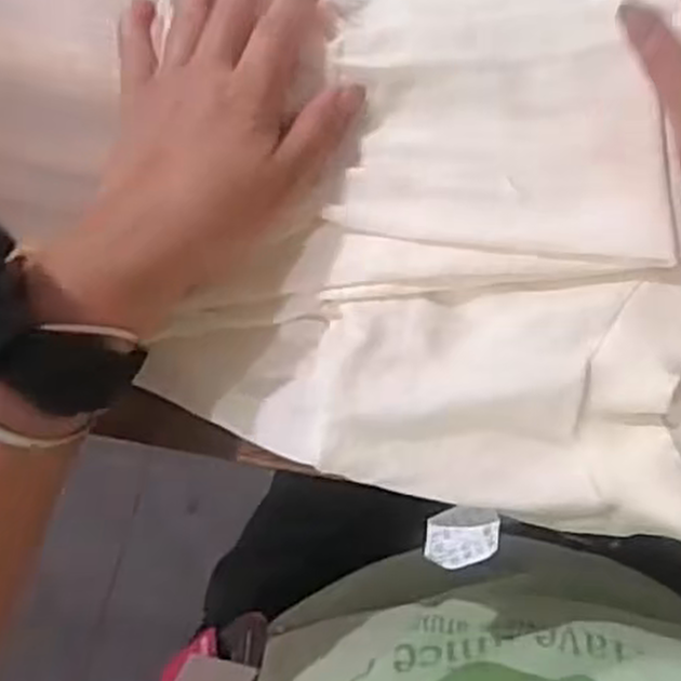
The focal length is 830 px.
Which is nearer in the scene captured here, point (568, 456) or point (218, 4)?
point (568, 456)

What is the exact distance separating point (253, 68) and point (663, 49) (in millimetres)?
171

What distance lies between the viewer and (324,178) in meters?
0.366

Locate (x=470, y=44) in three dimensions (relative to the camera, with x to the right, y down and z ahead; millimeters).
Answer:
(61, -138, 368)

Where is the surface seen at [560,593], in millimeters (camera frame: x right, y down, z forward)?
(113, 125, 419)

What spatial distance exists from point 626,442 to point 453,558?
83mm

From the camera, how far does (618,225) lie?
34.4 cm

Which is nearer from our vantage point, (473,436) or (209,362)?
(473,436)

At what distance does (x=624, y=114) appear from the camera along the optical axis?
34.9cm

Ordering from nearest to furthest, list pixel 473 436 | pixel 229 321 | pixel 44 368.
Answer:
pixel 44 368
pixel 473 436
pixel 229 321

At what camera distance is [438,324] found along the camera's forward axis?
350 millimetres

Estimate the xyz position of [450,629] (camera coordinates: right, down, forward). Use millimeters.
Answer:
(51, 123, 372)

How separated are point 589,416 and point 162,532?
84.1 cm

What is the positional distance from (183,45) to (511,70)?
5.68 inches

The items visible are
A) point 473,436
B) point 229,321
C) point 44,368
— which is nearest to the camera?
point 44,368

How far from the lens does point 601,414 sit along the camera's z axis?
13.02 inches

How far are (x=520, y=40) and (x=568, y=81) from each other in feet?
0.102

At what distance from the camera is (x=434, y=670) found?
35.0cm

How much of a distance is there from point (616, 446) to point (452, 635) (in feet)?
0.360

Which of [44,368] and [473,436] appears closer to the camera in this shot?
[44,368]

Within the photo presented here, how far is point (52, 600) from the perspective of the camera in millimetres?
1068

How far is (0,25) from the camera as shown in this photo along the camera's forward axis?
0.435m

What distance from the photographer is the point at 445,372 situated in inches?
13.41
